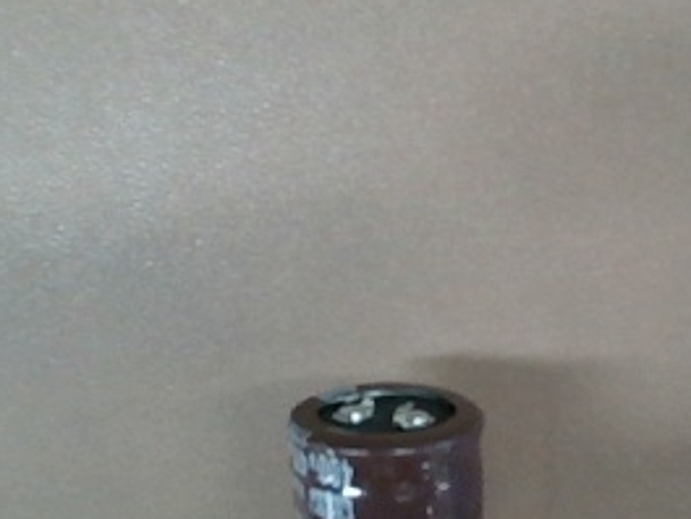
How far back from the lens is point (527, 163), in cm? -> 17.8 cm
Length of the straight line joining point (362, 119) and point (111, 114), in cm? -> 4.8 cm
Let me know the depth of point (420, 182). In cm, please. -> 18.3 cm
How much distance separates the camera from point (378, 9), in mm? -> 181 mm
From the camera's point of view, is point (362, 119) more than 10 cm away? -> yes
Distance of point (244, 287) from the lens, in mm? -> 195 mm
